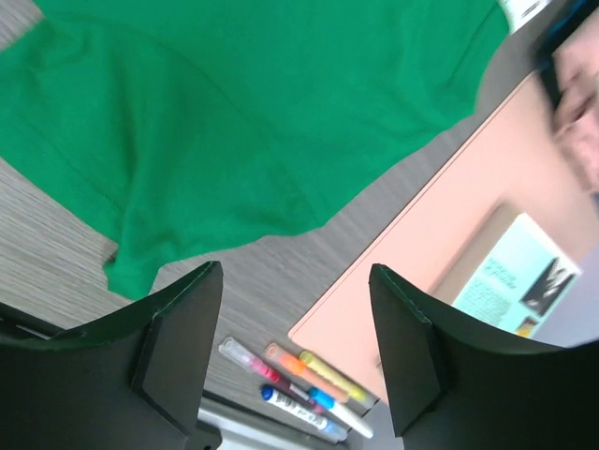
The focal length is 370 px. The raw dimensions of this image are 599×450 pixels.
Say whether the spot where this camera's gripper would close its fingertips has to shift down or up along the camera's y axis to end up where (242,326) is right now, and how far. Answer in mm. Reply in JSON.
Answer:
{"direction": "down", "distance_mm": 63}

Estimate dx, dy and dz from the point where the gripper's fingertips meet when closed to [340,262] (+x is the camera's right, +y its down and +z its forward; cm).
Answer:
(3.5, 1.3, 15.4)

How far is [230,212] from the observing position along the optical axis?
0.806 feet

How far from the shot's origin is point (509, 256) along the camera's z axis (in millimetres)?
334

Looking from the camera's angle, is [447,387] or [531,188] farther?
[531,188]

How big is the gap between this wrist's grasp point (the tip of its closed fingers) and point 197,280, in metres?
0.045

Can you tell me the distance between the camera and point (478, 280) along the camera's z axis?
331 millimetres

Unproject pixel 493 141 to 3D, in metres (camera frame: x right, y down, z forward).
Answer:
(0.167, -0.072, 0.315)

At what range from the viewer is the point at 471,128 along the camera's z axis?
0.303 m

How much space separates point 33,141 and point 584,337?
49.2 cm

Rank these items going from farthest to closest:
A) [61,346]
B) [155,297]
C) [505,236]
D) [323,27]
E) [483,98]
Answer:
[505,236] > [483,98] > [323,27] > [155,297] > [61,346]

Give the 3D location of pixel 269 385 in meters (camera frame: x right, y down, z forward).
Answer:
(-0.028, 0.143, 0.324)

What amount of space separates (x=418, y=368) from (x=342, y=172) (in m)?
0.193

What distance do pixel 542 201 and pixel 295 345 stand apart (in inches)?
10.99

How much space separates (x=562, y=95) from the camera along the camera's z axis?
0.302 meters

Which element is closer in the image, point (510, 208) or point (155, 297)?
point (155, 297)

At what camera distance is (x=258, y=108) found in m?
0.226

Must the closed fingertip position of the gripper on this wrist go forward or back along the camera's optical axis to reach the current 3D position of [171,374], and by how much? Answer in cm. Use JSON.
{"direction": "back", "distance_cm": 5.7}

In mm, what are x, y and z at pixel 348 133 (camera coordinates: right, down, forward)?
(34, -64, 258)

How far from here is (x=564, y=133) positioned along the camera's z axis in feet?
1.031

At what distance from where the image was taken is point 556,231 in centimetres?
38.2

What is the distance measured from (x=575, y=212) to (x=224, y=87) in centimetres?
38.1

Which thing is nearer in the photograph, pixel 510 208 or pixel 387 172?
pixel 387 172

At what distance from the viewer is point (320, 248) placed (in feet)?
0.955

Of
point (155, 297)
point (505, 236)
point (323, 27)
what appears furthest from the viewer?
point (505, 236)

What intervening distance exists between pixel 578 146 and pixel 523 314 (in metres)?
0.167
